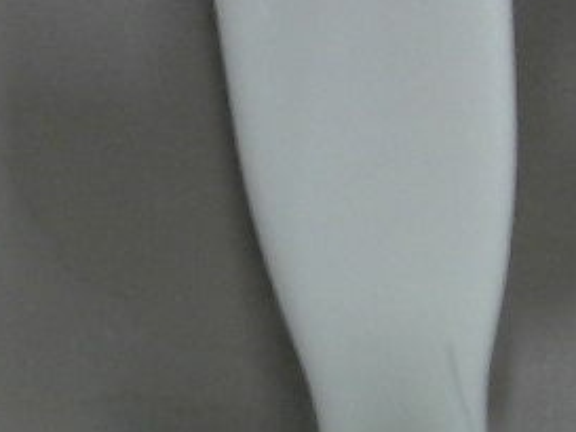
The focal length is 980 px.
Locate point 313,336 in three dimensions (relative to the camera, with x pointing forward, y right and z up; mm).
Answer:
(167, 4, -20)

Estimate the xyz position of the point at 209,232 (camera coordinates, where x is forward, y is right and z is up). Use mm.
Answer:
(191, -15, -3)

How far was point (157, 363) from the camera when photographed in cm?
20.0

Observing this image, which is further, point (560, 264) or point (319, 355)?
point (560, 264)

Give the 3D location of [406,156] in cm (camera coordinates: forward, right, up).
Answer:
(15.6, 1.9, 1.0)

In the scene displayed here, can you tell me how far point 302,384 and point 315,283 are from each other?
43mm

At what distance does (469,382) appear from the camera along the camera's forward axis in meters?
0.17

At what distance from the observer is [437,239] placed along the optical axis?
0.16m

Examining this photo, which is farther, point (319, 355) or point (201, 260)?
point (201, 260)

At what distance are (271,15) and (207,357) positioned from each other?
75 millimetres

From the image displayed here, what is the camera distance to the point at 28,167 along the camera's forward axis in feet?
0.62

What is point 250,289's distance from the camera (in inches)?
7.64

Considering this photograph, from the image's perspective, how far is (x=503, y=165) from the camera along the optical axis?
0.16 meters

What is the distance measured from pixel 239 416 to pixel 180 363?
0.02m

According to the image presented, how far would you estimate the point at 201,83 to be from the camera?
18.1 centimetres

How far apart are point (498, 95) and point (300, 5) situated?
0.04m

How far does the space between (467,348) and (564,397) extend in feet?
0.15

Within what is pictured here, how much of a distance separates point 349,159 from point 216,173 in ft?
0.12

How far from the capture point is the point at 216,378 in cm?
20.0

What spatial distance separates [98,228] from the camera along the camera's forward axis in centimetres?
19.2
